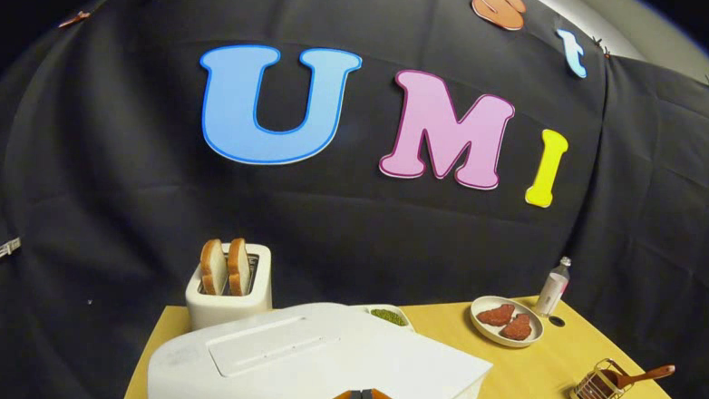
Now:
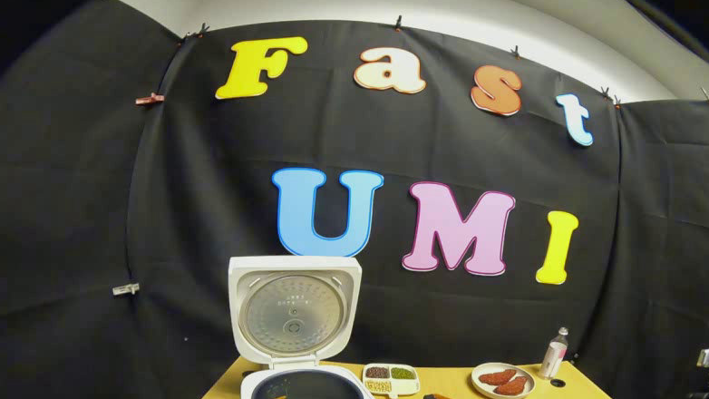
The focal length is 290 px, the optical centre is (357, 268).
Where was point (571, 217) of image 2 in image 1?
[562, 139]
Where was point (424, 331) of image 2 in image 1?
[403, 261]
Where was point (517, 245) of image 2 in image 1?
[512, 158]
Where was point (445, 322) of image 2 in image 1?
[428, 249]
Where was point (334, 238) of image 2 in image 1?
[285, 131]
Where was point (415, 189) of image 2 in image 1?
[403, 76]
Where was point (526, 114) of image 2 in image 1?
[527, 34]
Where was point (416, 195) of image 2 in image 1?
[403, 84]
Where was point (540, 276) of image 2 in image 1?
[529, 196]
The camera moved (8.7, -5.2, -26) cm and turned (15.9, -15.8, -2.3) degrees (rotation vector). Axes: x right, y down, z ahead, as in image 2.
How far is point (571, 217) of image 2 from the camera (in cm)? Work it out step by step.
Same point in image 1: (562, 139)
Lens distortion: too large to triangulate
Estimated depth ≈ 84.4 cm
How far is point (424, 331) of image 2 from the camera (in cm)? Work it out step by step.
Same point in image 1: (403, 261)
Lens distortion: too large to triangulate
Estimated depth ≈ 90.8 cm
